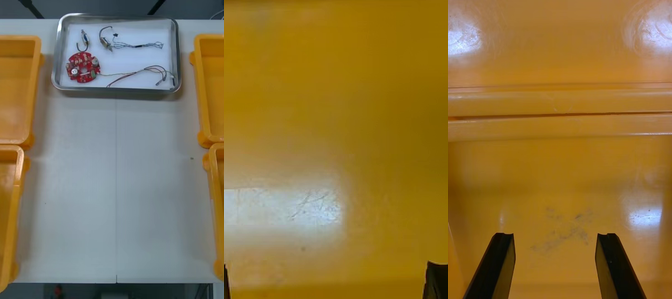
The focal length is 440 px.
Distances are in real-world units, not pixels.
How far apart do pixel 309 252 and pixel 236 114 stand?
118 millimetres

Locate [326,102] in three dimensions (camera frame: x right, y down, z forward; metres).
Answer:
(-0.006, -0.029, 0.269)

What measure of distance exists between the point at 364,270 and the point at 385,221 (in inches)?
1.82

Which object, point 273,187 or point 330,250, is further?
point 330,250

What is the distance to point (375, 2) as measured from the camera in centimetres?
23.8

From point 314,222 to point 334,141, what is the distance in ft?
0.218

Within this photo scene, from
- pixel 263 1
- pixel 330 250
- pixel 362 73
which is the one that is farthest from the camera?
pixel 330 250

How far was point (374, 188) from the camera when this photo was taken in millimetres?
303

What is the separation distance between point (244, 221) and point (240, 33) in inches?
5.35

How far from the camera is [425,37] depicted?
0.817ft

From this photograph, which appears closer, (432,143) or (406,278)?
(432,143)

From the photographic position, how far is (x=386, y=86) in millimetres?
265

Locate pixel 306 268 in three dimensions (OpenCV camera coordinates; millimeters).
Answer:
(-22, 85, 338)

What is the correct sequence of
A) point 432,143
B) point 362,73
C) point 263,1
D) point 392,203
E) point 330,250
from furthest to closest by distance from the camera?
point 330,250 → point 392,203 → point 432,143 → point 362,73 → point 263,1

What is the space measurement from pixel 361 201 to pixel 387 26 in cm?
12.3

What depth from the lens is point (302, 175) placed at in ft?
0.972

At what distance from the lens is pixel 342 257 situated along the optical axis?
33.2cm

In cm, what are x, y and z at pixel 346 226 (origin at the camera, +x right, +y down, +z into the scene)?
(0.7, 5.2, 31.8)

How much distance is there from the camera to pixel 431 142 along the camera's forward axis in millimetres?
285

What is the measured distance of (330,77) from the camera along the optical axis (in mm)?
261

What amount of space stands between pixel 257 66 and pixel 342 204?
4.43 inches

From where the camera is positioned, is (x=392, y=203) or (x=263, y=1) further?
(x=392, y=203)

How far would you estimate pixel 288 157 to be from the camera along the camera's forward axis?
0.289 meters
